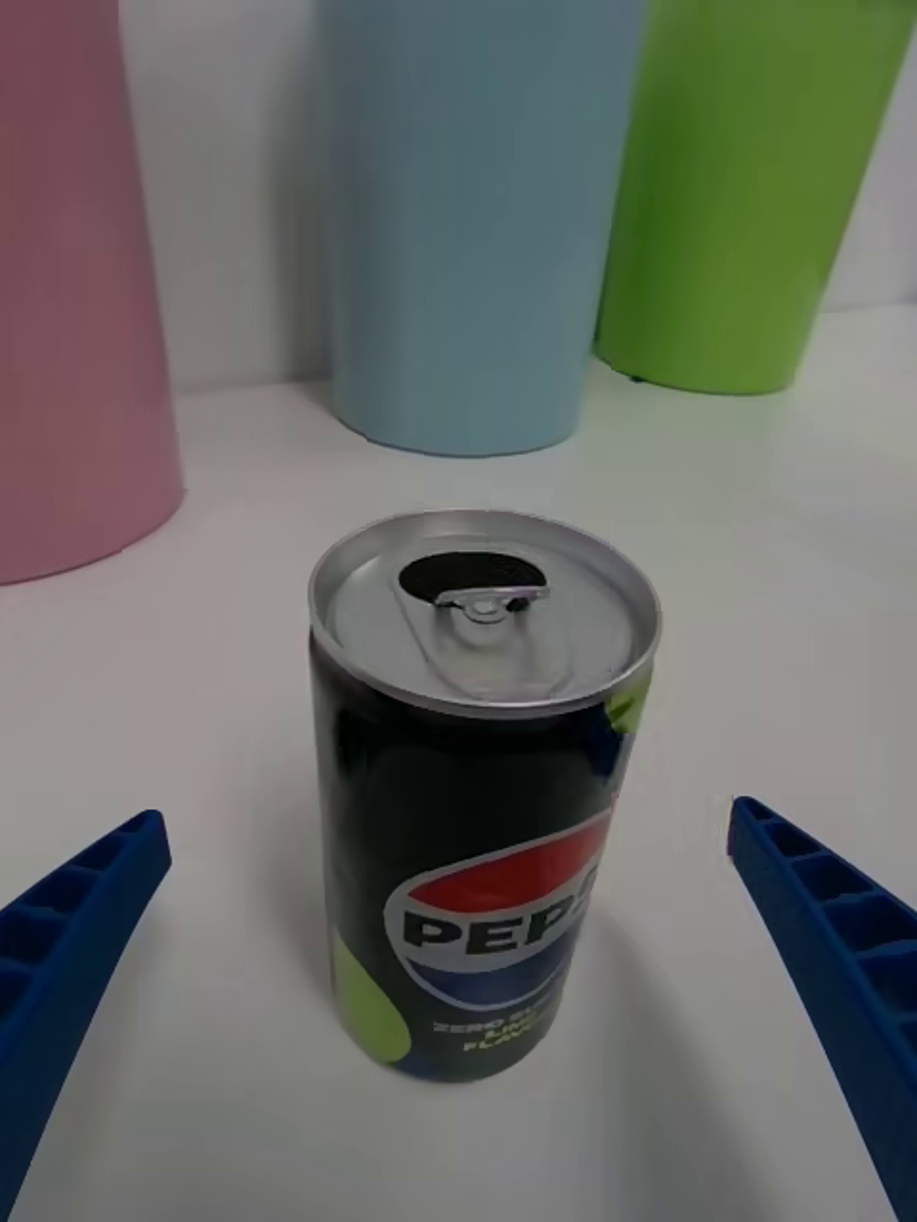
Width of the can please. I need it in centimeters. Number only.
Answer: 4.7
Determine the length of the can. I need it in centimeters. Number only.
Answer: 11.0
